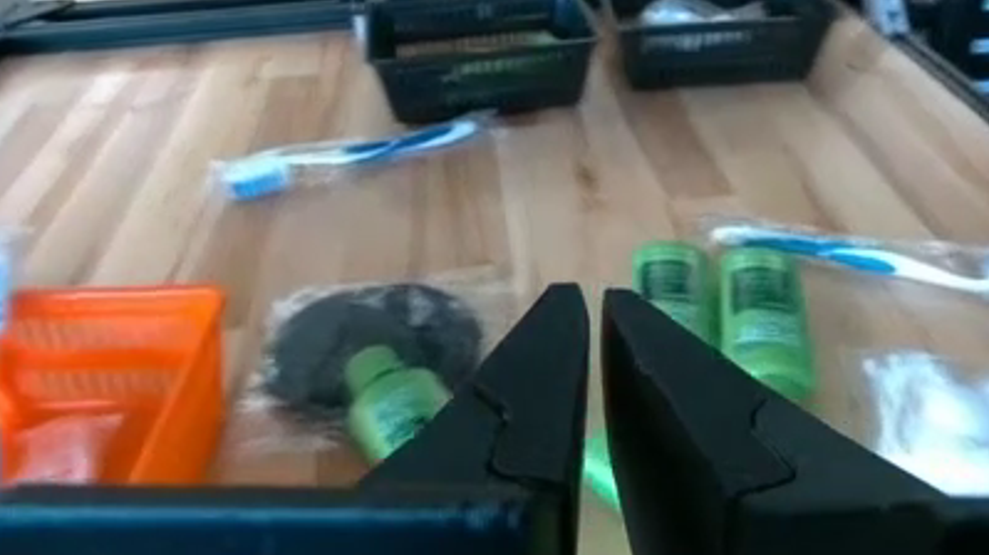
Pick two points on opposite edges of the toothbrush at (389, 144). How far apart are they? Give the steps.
Physical size: about 17.3 cm
Endpoints: (223, 183), (489, 121)
Size in pixels = sqrt((489 - 223)^2 + (183 - 121)^2) = 273 px
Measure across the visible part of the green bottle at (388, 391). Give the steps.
Physical size: about 3.2 cm
Endpoints: (351, 429), (410, 370)
Size in pixels = sqrt((410 - 351)^2 + (429 - 370)^2) = 83 px
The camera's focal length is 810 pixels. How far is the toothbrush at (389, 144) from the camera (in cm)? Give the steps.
Depth = focal length * physical size / size in pixels = 810 * 17.3 / 273 = 51.3 cm
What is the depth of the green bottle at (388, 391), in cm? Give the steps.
Depth = focal length * physical size / size in pixels = 810 * 3.2 / 83 = 31.2 cm
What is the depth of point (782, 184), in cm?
46.5
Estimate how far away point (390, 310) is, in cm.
36.9
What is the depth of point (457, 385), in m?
0.345
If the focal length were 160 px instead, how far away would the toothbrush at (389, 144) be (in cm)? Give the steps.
Depth = focal length * physical size / size in pixels = 160 * 17.3 / 273 = 10.1 cm
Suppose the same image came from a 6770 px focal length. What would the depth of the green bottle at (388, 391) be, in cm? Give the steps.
Depth = focal length * physical size / size in pixels = 6770 * 3.2 / 83 = 261.0 cm
